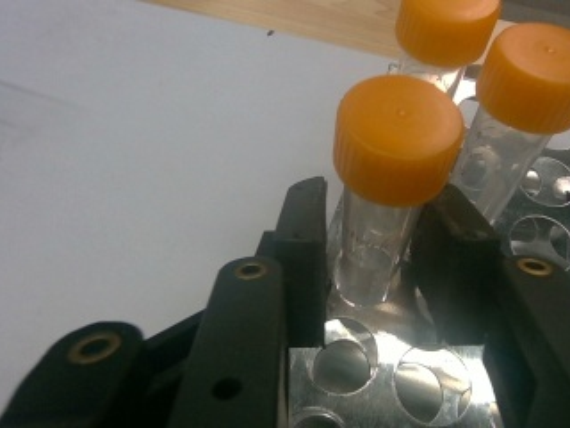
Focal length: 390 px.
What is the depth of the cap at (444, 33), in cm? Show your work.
Actual span ≈ 2.0 cm
Opposite edges: (396, 33), (490, 33)
Apparent span = 490 - 396 = 94 px
Depth = focal length * actual span / apparent span = 390 * 2.0 / 94 = 8.3 cm
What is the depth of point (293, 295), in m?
0.075
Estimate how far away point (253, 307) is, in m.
0.062
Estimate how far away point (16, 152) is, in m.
0.222
